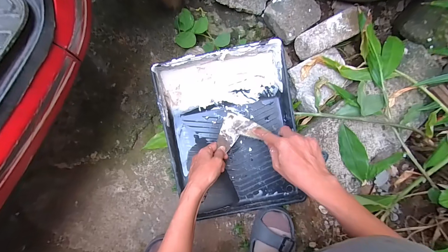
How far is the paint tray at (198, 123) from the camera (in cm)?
46.2
